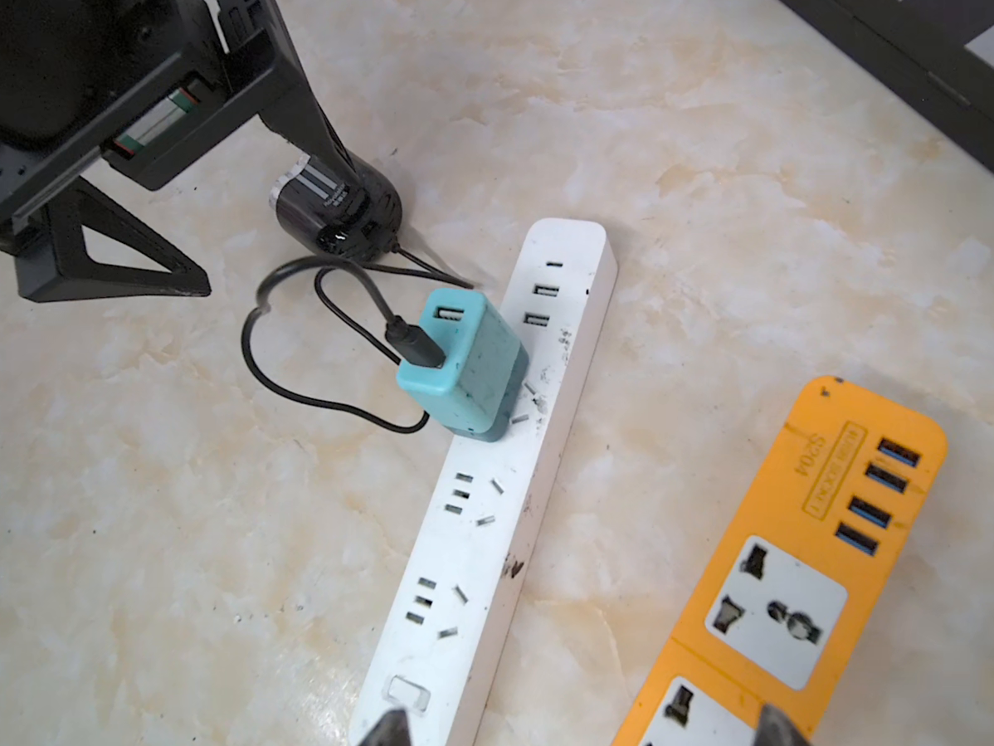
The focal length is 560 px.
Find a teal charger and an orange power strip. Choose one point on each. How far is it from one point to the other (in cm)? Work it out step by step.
Teal charger: pixel (462, 392), depth ≈ 19.6 cm
Orange power strip: pixel (767, 633), depth ≈ 17.7 cm
Gap across the image ≈ 12.5 cm
Depth gap = 19.6 - 17.7 = 1.9 cm
Straight-line distance = sqrt(gap across the image^2 + depth gap^2) = sqrt(12.5^2 + 1.9^2) = 12.6 cm
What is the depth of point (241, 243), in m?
0.355
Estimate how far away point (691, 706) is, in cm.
17.7
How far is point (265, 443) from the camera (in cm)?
29.5
